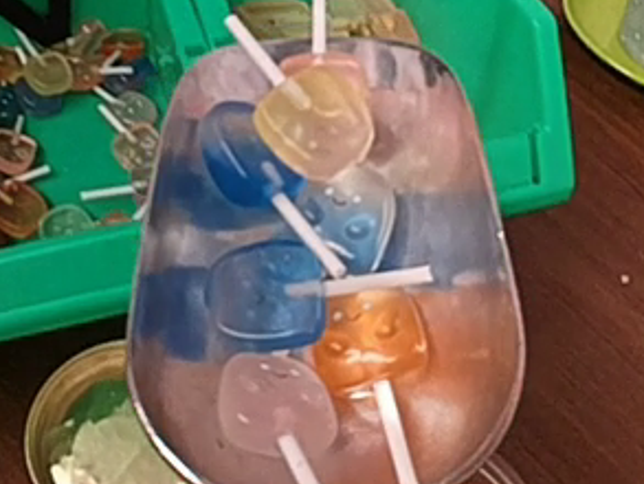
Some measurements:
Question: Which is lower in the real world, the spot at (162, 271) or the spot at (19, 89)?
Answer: the spot at (19, 89)

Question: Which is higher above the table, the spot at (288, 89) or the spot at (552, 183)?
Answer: the spot at (288, 89)

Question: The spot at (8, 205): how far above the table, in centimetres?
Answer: approximately 5.3 cm

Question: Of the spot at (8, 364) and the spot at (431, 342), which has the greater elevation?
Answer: the spot at (431, 342)

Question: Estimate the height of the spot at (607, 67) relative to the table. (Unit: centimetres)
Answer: approximately 0.0 cm

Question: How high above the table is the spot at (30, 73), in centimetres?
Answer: approximately 6.4 cm

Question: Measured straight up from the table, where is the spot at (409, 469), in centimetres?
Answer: approximately 17.9 cm

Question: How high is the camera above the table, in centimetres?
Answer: approximately 27.4 cm

